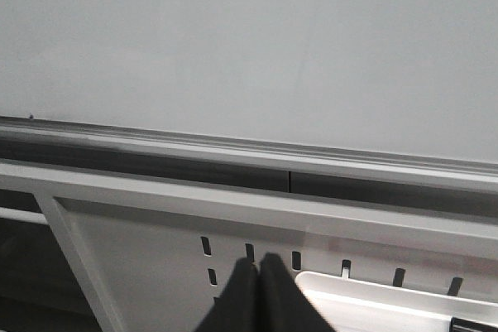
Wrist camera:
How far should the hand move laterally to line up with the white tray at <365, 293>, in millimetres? 87 millimetres to the right
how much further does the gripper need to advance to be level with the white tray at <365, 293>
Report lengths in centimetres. 17.5 centimetres
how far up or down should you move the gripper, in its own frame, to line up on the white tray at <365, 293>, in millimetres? 133 millimetres down
